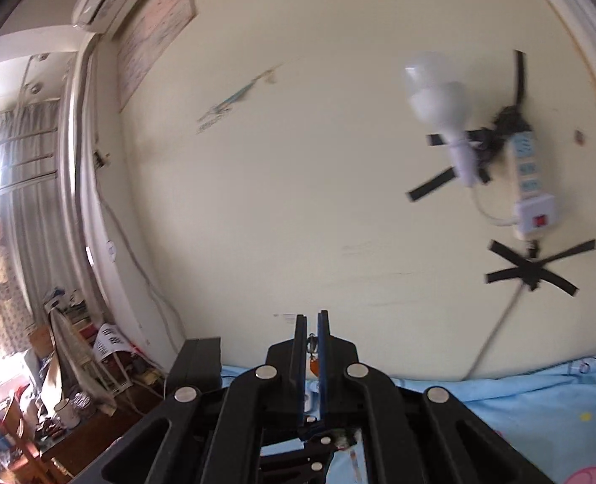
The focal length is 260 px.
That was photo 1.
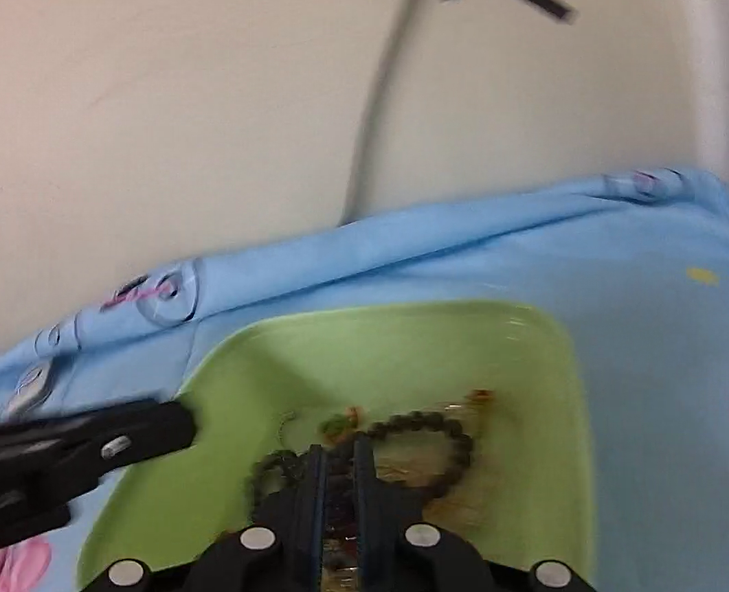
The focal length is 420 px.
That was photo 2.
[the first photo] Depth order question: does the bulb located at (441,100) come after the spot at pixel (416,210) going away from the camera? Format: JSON {"value": false}
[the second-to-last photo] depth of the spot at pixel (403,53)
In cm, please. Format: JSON {"value_cm": 29.1}
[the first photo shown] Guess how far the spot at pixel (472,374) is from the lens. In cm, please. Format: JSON {"value_cm": 35.9}
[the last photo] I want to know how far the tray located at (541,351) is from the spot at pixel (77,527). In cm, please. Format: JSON {"value_cm": 27.5}
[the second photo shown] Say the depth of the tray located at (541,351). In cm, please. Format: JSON {"value_cm": 15.7}
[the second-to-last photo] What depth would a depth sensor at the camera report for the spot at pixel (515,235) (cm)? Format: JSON {"value_cm": 28.3}
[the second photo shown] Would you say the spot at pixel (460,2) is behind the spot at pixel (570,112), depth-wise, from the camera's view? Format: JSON {"value": false}
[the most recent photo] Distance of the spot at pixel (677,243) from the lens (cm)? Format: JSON {"value_cm": 25.5}
